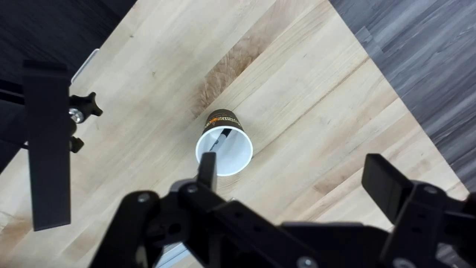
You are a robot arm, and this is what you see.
Roughly how long would you say the black bar near (48, 149) is? A rough figure will do.
Answer: 0.17 m.
Measure the black bar near (48, 149) to the pen near (220, 140), straight line. A rough figure will do.
Answer: 0.25 m.
